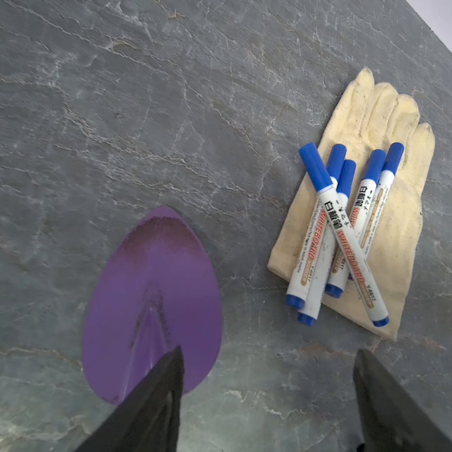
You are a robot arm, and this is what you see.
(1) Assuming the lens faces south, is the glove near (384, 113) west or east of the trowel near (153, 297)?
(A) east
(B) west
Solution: (B)
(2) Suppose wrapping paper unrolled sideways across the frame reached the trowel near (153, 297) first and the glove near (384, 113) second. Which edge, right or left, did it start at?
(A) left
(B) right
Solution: (A)
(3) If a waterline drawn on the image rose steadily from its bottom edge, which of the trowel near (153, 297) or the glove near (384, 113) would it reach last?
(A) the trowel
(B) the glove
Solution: (B)
